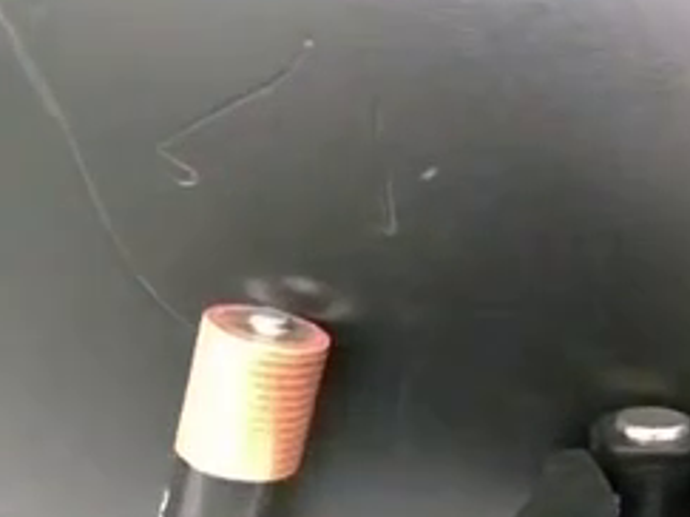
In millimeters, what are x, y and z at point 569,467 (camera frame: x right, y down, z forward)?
(24, 22, 96)

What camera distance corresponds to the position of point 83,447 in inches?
4.42

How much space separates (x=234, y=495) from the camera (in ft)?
0.343

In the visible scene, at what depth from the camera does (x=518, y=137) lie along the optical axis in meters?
0.097

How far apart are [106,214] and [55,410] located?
0.078ft

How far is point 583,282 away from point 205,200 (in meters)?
0.041

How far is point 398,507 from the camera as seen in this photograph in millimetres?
108

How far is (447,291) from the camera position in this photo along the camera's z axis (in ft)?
0.332

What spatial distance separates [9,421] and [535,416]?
0.196 feet

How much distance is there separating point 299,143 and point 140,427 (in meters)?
0.038

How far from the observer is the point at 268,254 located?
0.104 metres

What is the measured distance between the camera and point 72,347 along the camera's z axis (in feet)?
0.361

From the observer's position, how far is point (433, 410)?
0.342 feet

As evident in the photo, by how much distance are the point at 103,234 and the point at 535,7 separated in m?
0.052

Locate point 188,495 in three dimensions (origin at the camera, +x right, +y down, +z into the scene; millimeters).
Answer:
(-17, 26, 105)

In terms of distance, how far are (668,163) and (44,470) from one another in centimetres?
7.9

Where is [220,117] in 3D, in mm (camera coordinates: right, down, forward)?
(-12, -14, 102)

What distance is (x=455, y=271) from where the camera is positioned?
10.1 centimetres
